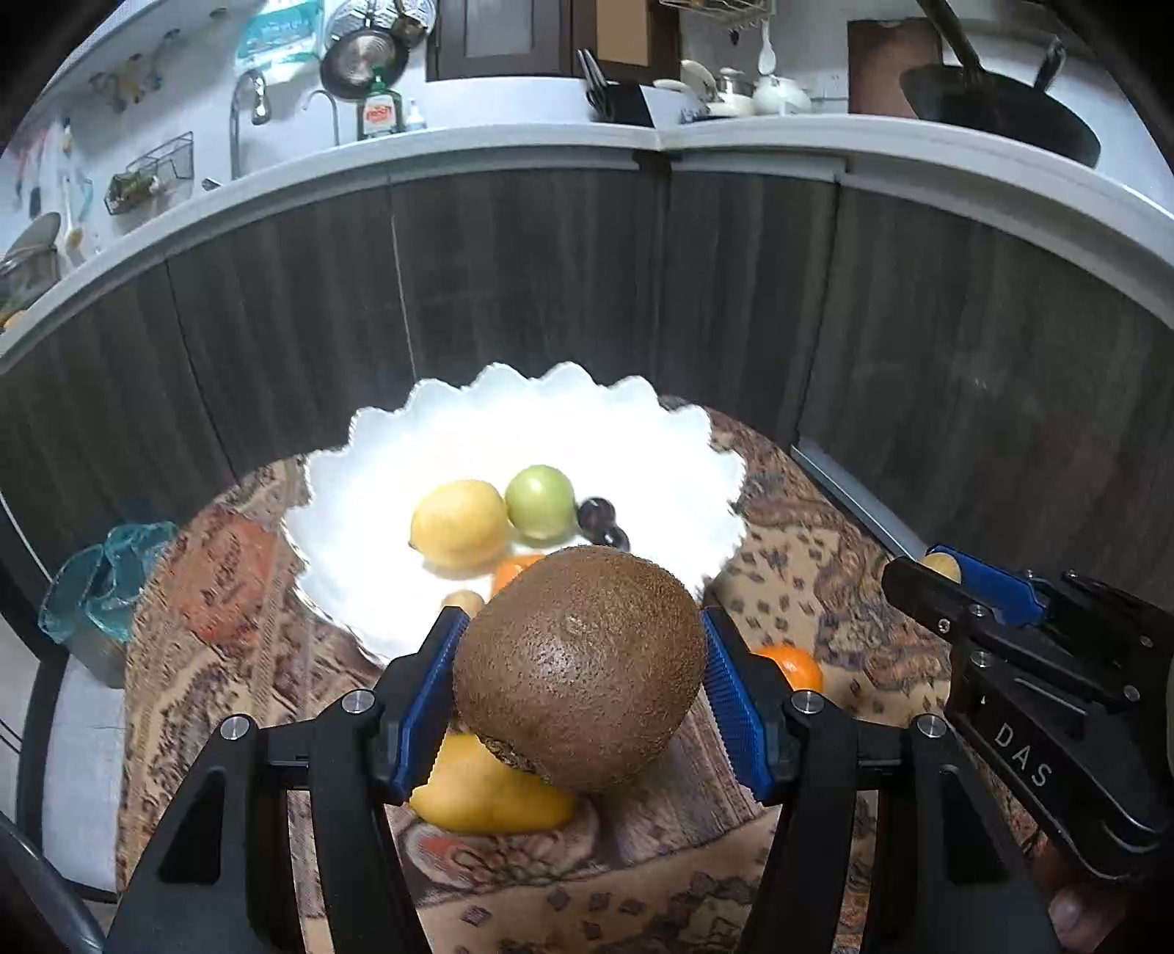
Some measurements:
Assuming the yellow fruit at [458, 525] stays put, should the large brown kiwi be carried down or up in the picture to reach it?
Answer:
up
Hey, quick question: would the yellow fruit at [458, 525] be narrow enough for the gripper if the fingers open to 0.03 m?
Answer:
No.
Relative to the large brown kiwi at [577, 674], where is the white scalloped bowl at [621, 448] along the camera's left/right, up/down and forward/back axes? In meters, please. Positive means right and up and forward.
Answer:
(0.032, 0.074, 0.261)
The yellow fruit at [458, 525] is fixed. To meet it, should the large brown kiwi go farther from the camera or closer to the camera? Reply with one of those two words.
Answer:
farther
